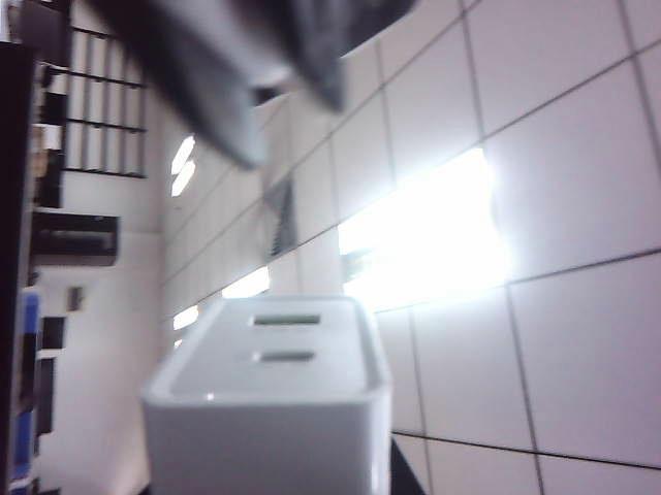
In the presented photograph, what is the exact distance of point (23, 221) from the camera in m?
0.350

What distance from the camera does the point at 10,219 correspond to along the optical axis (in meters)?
0.344
